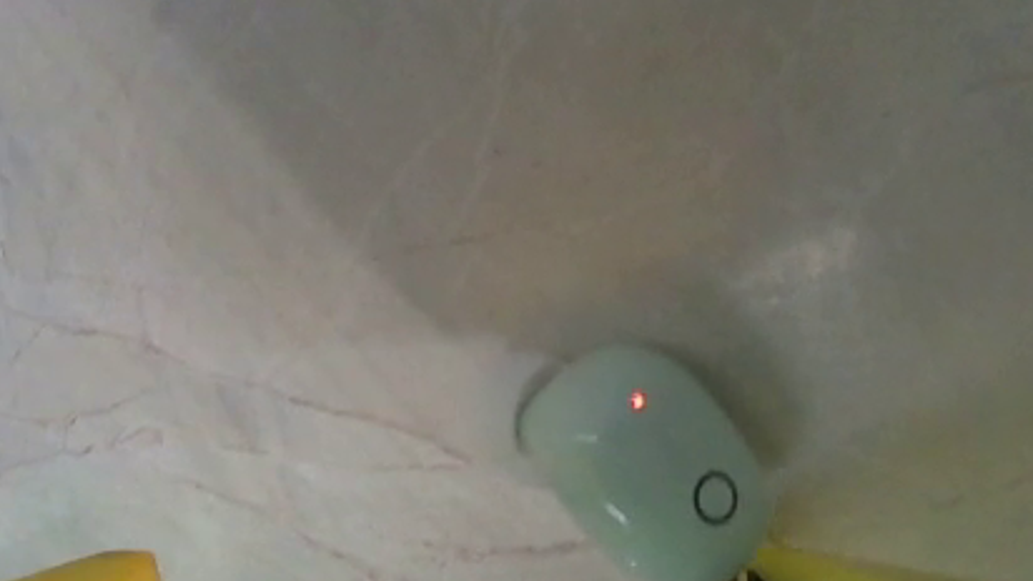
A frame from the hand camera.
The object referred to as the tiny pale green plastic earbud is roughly 2.2 cm long.
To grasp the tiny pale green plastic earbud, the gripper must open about 1.5 cm.
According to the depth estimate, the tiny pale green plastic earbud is 8.2 cm from the camera.
